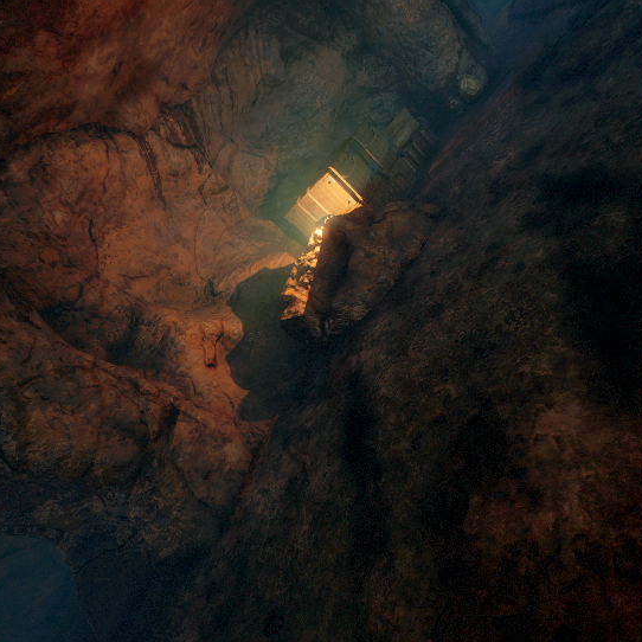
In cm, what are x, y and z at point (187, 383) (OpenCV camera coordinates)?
(-225, 106, 631)

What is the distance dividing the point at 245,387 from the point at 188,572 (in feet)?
10.1

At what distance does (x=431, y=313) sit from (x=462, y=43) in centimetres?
882

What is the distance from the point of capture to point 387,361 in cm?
467

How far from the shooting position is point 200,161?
8671 mm

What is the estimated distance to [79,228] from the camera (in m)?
6.17

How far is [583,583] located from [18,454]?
567cm

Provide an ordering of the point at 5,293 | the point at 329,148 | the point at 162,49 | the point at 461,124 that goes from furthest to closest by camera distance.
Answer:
1. the point at 329,148
2. the point at 461,124
3. the point at 162,49
4. the point at 5,293

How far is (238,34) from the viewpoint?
8.82m

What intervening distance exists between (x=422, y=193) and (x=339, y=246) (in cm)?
248

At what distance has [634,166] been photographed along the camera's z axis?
3.79 m

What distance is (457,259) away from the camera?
16.9 ft

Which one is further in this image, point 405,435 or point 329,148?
point 329,148

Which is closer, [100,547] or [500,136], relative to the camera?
[100,547]

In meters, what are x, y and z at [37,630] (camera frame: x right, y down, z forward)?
(-6.79, 7.42, 8.61)

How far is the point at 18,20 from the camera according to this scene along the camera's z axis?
3.75m

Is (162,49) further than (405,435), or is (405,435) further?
(162,49)

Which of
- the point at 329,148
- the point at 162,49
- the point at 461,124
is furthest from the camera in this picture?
the point at 329,148

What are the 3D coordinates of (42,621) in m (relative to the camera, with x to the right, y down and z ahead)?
(-6.90, 7.43, 8.90)

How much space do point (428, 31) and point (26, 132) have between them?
352 inches

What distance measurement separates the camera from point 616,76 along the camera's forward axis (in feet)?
16.4

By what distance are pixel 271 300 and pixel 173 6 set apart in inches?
205

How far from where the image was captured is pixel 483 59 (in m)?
9.85
